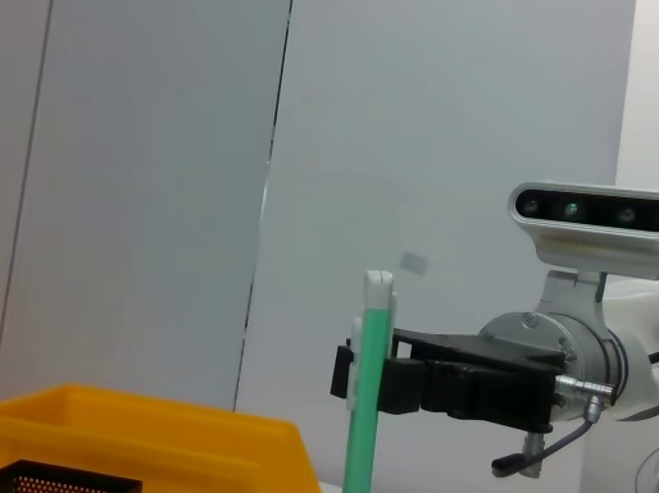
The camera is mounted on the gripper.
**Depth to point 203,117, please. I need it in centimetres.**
~82.8 centimetres

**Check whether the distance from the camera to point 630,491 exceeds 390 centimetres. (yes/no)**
no

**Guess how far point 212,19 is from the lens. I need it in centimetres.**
~82.2 centimetres

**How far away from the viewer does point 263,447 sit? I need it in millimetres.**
~576 millimetres

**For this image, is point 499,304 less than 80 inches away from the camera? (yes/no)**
yes

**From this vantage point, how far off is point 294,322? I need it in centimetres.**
~95.3 centimetres

